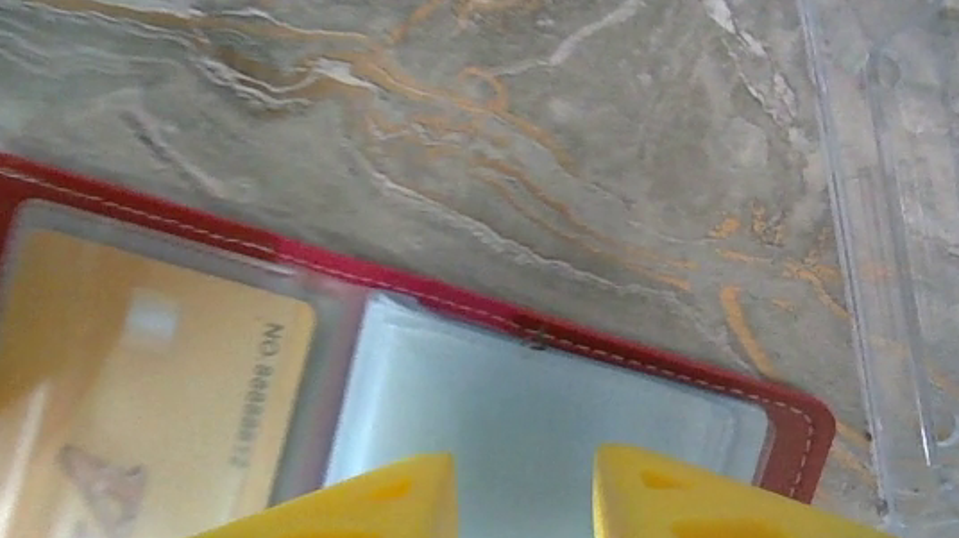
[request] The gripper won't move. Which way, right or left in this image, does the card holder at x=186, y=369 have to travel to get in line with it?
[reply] right
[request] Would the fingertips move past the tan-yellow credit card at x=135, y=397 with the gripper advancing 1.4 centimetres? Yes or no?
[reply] no
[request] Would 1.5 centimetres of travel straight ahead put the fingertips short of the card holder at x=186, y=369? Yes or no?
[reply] yes
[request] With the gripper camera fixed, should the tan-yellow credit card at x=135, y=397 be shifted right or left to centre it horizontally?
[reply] right
